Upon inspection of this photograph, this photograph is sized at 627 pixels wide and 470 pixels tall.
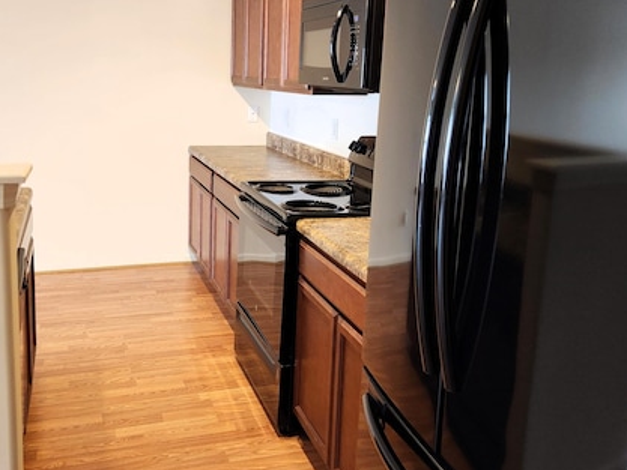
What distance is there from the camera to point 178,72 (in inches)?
172

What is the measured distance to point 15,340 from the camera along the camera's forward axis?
1370 millimetres

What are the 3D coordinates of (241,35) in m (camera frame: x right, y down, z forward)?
(-0.50, -1.38, 4.17)

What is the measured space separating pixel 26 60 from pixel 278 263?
2694mm

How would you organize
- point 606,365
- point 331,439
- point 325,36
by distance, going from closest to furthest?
point 606,365 < point 331,439 < point 325,36

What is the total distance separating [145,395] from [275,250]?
3.23 feet

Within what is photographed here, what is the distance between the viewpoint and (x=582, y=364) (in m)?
0.86

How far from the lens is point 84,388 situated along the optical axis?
2.85 metres

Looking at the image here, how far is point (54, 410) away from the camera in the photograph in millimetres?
2653

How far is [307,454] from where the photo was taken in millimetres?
2479

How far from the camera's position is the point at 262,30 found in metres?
3.72

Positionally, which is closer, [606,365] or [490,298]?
[606,365]

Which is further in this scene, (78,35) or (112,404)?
(78,35)

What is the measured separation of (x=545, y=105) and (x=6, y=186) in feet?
3.31

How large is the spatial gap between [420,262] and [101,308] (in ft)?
10.3

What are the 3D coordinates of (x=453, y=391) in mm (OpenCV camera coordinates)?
(234, 262, 1097)

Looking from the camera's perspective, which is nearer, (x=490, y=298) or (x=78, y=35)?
(x=490, y=298)

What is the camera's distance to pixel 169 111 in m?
4.42

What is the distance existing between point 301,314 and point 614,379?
62.5 inches

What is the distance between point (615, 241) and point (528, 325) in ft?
0.64

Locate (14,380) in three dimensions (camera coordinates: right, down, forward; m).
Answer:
(-0.65, 0.32, 1.33)

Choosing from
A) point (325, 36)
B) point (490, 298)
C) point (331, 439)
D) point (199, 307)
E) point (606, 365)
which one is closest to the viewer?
point (606, 365)

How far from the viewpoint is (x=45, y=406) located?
2.68 meters
